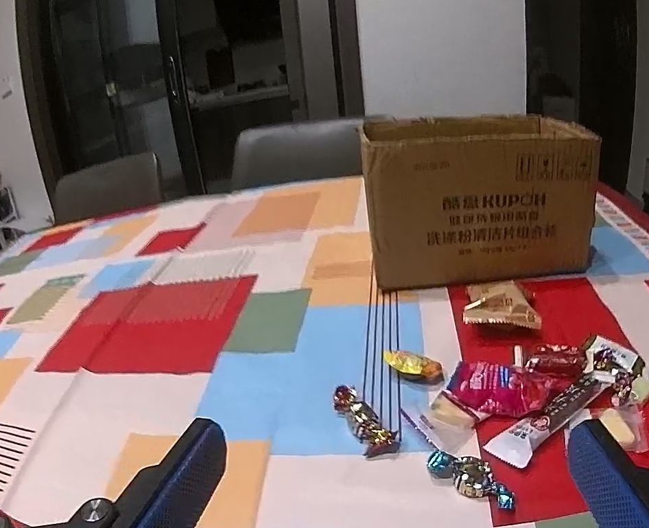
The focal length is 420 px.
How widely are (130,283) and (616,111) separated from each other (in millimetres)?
3128

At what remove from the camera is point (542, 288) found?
38.8cm

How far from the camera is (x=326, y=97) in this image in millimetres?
1590

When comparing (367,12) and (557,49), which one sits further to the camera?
(557,49)

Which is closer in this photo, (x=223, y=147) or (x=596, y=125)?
(x=596, y=125)

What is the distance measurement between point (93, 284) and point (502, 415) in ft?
1.899

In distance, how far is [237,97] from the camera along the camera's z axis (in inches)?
133.04

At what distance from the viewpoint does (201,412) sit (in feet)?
1.033

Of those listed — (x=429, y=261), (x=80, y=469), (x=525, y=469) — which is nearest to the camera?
(x=525, y=469)

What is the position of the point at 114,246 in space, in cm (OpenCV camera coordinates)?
(-38.8, -3.9, 70.8)

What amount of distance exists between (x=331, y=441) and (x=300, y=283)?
22.7 centimetres

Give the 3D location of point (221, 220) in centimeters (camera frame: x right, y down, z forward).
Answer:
(-17.8, -7.6, 71.0)

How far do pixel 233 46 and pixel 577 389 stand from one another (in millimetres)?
4081

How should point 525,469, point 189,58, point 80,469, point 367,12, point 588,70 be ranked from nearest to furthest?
1. point 525,469
2. point 80,469
3. point 367,12
4. point 588,70
5. point 189,58

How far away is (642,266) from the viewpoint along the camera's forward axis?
1.291ft

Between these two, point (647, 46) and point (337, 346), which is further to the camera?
point (647, 46)

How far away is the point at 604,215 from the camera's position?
1.721ft

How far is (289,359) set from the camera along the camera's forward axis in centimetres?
35.7

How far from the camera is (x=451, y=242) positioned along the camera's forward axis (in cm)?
39.1

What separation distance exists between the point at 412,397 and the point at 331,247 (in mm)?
282

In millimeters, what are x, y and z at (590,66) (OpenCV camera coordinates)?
(2034, -1663, 2634)

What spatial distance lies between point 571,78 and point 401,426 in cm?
379.3

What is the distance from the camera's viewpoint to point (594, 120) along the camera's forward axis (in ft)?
8.892
